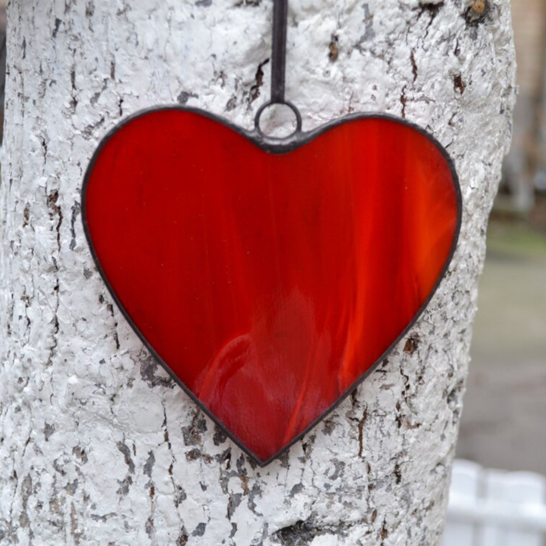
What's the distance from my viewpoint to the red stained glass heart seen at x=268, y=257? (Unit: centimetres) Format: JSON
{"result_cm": 32.7}
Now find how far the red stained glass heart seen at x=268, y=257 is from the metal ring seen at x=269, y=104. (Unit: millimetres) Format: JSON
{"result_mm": 43}
